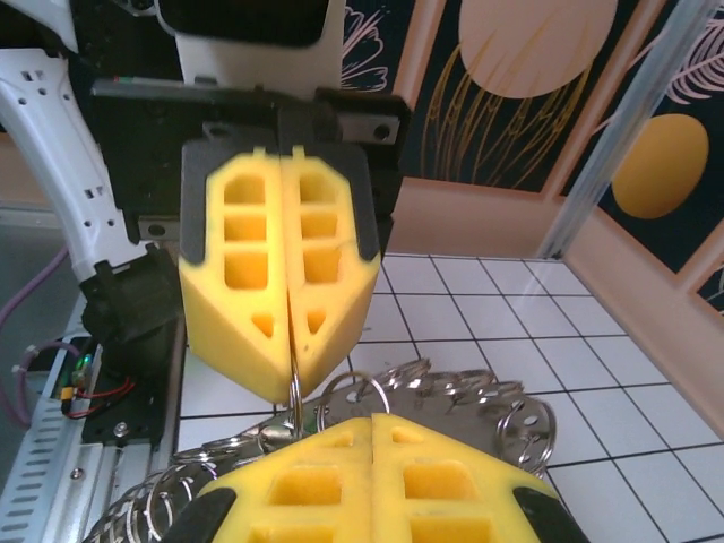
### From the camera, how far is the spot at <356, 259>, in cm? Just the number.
11.7

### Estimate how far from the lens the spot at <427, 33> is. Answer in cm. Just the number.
64.2

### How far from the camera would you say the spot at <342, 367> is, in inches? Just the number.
22.3

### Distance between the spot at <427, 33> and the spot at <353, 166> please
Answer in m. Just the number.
0.611

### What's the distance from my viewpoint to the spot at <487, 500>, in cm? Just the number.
6.1

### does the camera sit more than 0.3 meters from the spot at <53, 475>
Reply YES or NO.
YES.

